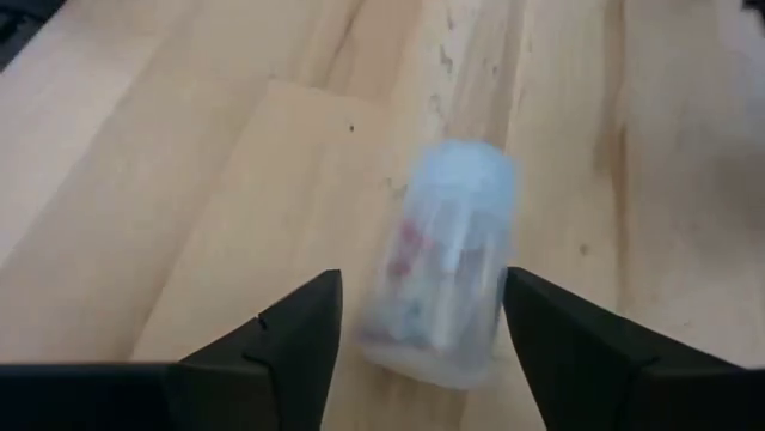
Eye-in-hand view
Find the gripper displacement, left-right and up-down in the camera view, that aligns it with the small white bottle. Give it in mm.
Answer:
1 mm right, 8 mm down
